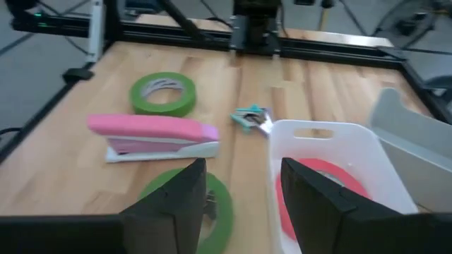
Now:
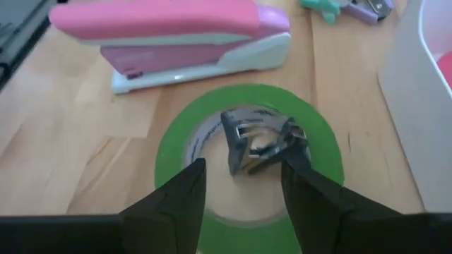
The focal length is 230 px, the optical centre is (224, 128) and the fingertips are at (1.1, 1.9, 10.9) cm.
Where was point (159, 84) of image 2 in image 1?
[139, 159]
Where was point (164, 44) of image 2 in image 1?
[148, 140]
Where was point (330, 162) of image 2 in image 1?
[226, 217]
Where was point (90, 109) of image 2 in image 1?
[86, 171]
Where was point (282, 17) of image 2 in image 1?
[215, 133]
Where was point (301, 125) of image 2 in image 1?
[214, 195]
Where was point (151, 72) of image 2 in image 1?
[135, 152]
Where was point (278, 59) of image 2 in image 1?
[211, 153]
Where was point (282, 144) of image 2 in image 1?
[205, 204]
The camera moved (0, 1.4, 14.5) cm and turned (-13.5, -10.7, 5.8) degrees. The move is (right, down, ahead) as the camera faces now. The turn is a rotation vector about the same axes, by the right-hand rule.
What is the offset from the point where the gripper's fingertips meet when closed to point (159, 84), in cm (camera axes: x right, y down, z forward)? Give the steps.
In image 1: (139, 159)
Lens distortion: small
Corrected for the turn = (139, 159) rotated by (13.5, 10.7, -5.8) degrees = (186, 110)
Disparity in x = 186 − 159 = 27 px
Pixels from centre = 186 − 224 = -38 px
Depth = (focal length × move right − pixels from centre × move ahead) ÷ disparity = (230 × 0 − (-38) × 14.5) ÷ 27 = (0 − (-551)) ÷ 27 = 551 ÷ 27 = 20.4 cm
Right of the camera = (x − centre x) × depth ÷ focal length = (159 − 224) × 20.4 ÷ 230 = -5.8 cm
Down from the camera = (y − centre y) × depth ÷ focal length = (84 − 128) × 20.4 ÷ 230 = -3.9 cm
From the fingertips = (right, down, depth) − fingertips = (-5.8, -3.9, 20.4) − (1.1, 1.9, 10.9) = (-6.9, -5.8, 9.5) cm
Between the fingers? no
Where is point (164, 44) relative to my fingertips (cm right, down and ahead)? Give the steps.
In image 1: (148, 140)
Lens distortion: small
Corrected for the turn = (148, 140) rotated by (13.5, 10.7, -5.8) degrees = (192, 91)
Disparity in y = 91 − 44 = 47 px
Pixels from centre = 91 − 128 = -37 px
Depth = (focal length × move down − pixels from centre × move ahead) ÷ disparity = (230 × 1.4 − (-37) × 14.5) ÷ 47 = (322 − (-536.5)) ÷ 47 = 858.5 ÷ 47 = 18.3 cm
Right of the camera = (x − centre x) × depth ÷ focal length = (164 − 224) × 18.3 ÷ 230 = -4.8 cm
Down from the camera = (y − centre y) × depth ÷ focal length = (44 − 128) × 18.3 ÷ 230 = -6.7 cm
From the fingertips = (right, down, depth) − fingertips = (-4.8, -6.7, 18.3) − (1.1, 1.9, 10.9) = (-5.9, -8.6, 7.4) cm
Between the fingers? no
